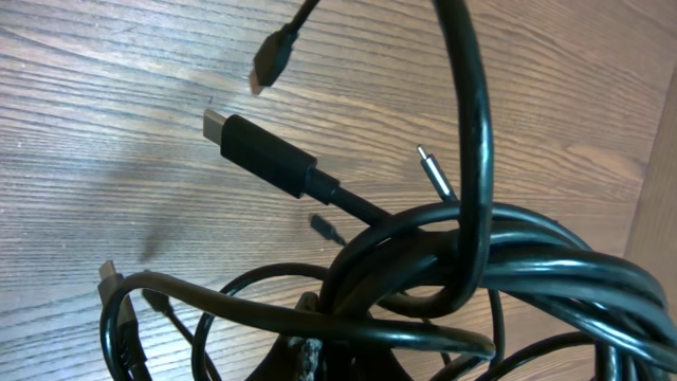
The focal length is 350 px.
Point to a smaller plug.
(273, 58)

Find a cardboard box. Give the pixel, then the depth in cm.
Not in the image

